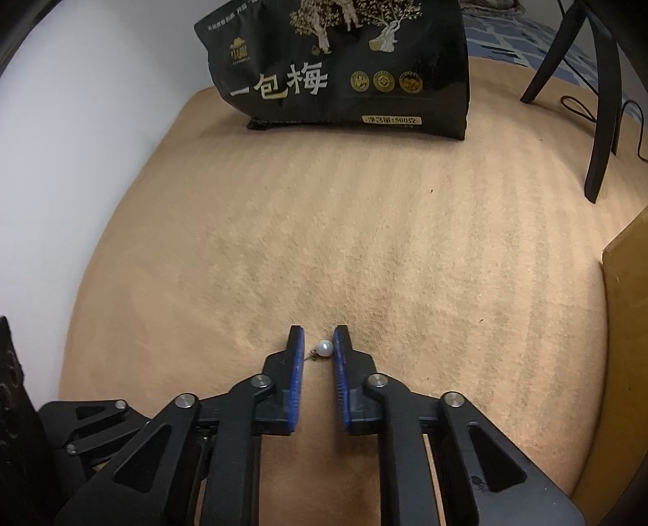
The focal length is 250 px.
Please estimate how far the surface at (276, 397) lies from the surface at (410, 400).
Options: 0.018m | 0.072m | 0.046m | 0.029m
0.046m
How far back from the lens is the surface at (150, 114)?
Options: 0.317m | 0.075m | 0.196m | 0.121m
0.317m
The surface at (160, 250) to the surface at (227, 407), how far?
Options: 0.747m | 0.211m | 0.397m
0.211m
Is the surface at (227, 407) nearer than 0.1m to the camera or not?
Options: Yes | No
Yes
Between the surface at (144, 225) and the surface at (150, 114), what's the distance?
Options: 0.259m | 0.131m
0.259m
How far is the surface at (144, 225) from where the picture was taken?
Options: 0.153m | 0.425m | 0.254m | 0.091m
0.254m
